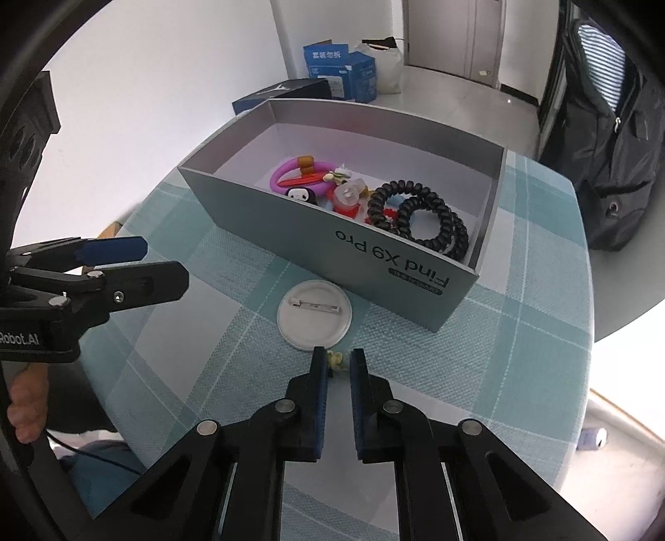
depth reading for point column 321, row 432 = 7.4 centimetres
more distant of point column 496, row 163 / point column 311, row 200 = Point column 311, row 200
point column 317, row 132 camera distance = 17.3 centimetres
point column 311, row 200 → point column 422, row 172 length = 7.9 centimetres
